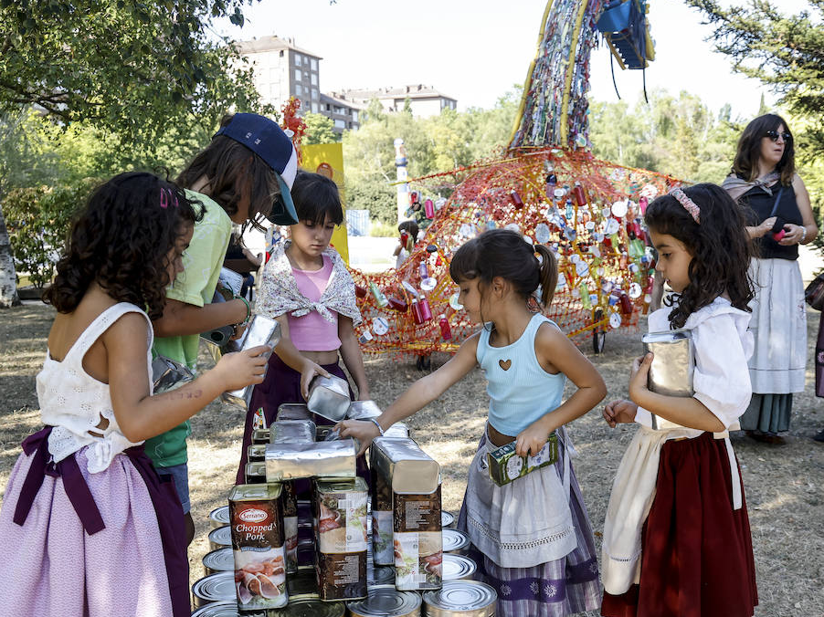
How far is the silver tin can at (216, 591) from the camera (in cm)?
232.2
